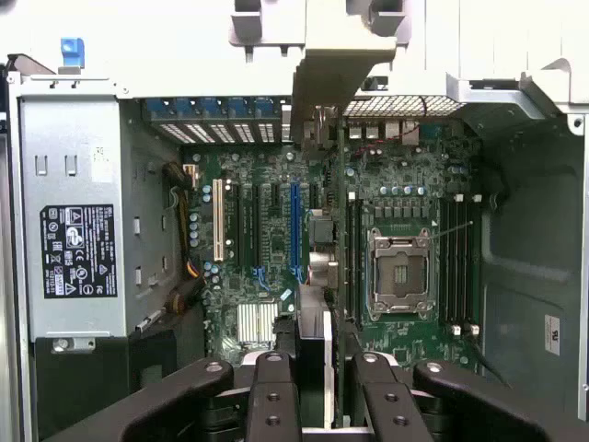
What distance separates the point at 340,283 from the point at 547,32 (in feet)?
1.523

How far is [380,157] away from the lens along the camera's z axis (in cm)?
39.2

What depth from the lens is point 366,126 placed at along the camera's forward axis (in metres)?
0.377

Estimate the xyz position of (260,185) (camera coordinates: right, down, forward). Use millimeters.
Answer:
(-35, -43, 391)

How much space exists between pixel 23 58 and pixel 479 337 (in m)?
0.488

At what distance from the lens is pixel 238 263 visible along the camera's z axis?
15.26 inches

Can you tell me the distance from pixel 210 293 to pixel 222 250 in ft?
0.171

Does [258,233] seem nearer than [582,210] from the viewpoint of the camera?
No

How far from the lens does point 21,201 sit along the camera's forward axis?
0.792ft

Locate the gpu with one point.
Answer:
(318, 268)

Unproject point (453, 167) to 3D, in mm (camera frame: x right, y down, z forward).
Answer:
(173, -63, 391)

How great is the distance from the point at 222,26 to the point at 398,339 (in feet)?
1.316

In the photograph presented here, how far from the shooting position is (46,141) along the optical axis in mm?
242

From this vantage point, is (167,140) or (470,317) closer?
(167,140)

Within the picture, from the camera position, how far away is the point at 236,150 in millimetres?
390

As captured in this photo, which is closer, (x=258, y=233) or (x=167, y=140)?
(x=167, y=140)

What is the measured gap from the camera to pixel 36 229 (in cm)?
24.4

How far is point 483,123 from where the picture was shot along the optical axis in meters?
0.323

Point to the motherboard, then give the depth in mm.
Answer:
(268,239), 393 mm
